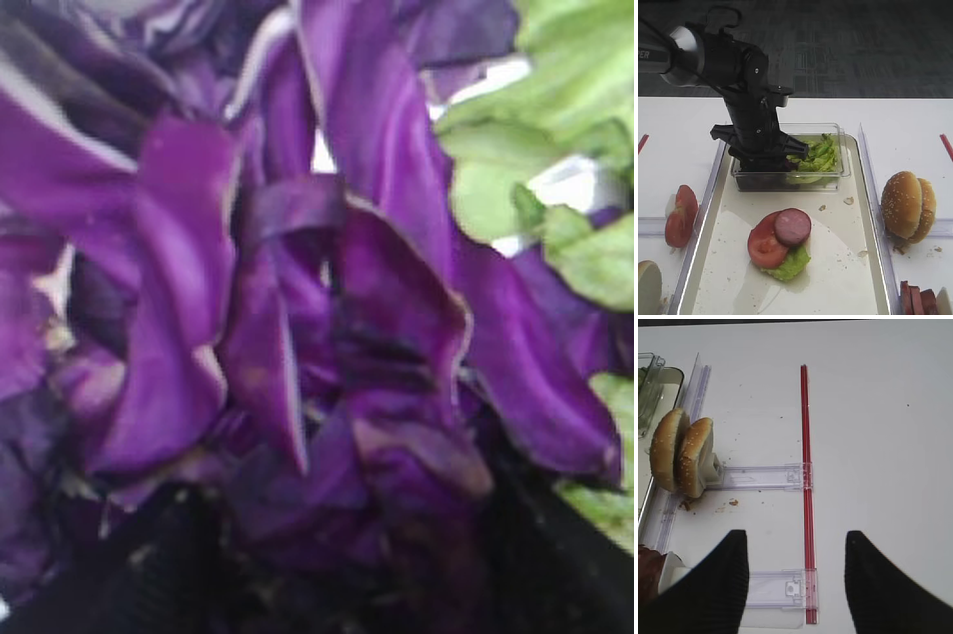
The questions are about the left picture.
Break down the path from the hand to the cabbage at (296, 408) into its three gripper-frame parts.
left: 0.008 meters / up: 0.023 meters / back: 0.002 meters
